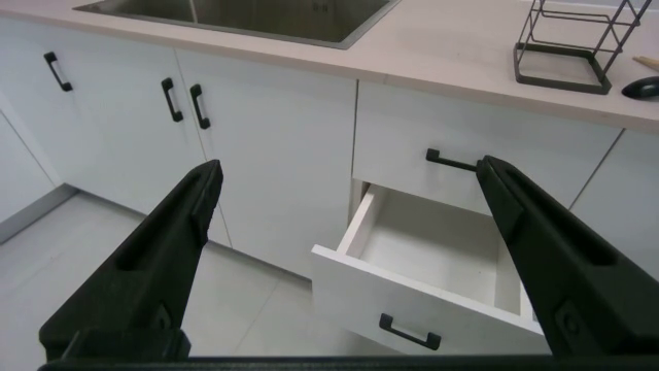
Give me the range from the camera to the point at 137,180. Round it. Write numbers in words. One hundred two centimetres
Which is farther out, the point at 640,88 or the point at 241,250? The point at 241,250
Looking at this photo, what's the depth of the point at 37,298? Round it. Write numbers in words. One hundred two centimetres
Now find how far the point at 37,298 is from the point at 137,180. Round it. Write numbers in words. Forty-seven centimetres
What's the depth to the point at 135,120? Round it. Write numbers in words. Eighty-four centimetres
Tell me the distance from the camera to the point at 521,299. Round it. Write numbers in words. Fifty-three centimetres
